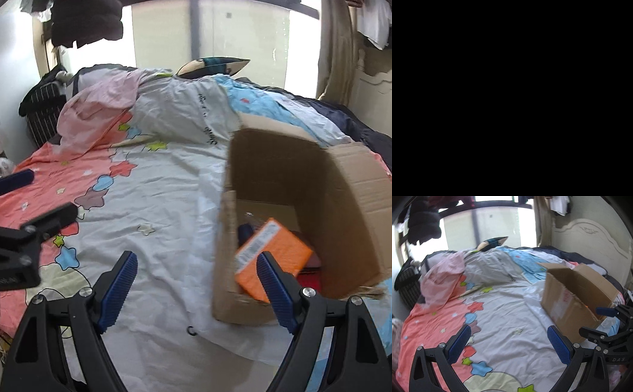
If I'm looking through this camera, how far away is the star-print duvet at [506, 310]?
=> 15.2 inches
is the surface at [565, 313] further away than 5 inches from cam
(yes/no)
=> yes
In this picture, how far from the camera is the surface at [565, 267]?
=> 12.8 inches
Looking at this photo, would you say the surface at [494, 304] is nearer to the camera than the surface at [488, 224]? (yes/no)
=> yes
What's the distance to the surface at [533, 222] from the camera position?
=> 42.9 inches
